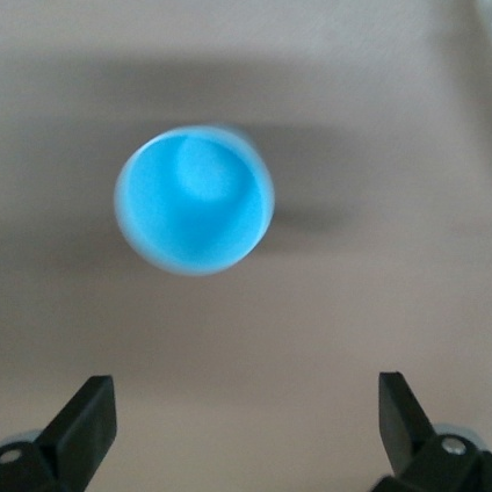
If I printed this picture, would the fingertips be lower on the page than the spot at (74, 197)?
yes
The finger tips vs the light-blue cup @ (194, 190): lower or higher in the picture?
lower
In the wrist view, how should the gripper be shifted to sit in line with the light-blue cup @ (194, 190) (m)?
left 0.046 metres and up 0.059 metres
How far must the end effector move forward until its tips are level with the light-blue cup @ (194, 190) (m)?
0.156 metres
